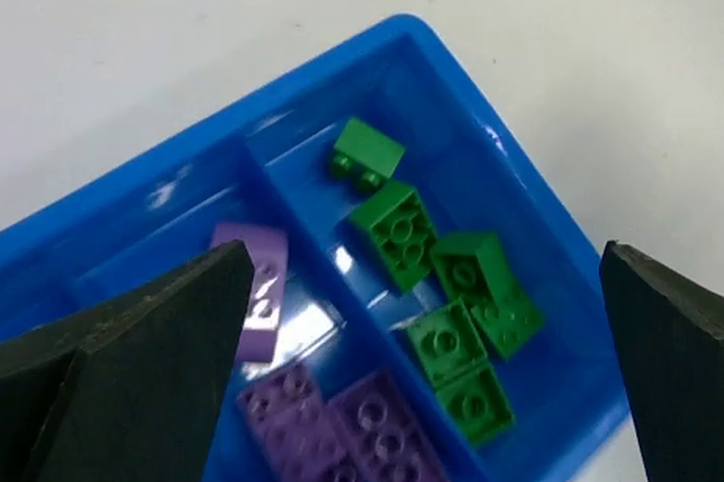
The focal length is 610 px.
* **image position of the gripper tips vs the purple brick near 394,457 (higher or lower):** higher
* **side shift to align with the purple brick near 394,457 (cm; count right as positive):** -1.8
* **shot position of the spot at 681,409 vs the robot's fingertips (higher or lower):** lower
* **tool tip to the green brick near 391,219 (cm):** 14.9
